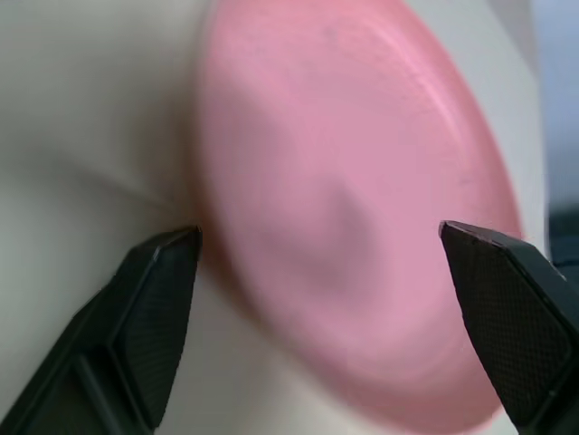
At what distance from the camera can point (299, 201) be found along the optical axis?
0.127 metres

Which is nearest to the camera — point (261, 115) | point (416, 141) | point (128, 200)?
point (128, 200)

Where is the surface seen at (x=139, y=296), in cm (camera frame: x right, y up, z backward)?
(-2.6, -1.4, -6.3)

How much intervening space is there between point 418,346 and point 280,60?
126mm

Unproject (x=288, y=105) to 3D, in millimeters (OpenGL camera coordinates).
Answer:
(1, 43, -138)

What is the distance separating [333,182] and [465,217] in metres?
0.102

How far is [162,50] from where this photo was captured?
107mm

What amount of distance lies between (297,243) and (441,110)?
0.500 feet

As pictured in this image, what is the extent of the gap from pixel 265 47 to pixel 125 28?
53 millimetres

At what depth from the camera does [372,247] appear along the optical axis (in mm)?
145

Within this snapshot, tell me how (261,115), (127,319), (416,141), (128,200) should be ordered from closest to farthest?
(127,319), (128,200), (261,115), (416,141)

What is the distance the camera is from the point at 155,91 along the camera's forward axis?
3.99 inches

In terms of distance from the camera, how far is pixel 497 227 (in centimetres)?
21.0

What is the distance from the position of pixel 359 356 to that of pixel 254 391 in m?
0.047

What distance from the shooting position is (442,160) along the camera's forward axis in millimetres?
206

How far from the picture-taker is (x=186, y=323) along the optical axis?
0.082 meters

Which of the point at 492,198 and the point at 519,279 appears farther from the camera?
the point at 492,198

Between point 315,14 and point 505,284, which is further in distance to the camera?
point 315,14

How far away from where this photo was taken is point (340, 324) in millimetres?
122

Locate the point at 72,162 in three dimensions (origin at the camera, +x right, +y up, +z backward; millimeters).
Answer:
(-51, 13, -85)

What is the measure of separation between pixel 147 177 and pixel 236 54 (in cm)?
6.0

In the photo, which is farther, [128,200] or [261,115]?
[261,115]

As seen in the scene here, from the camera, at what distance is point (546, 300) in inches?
2.42
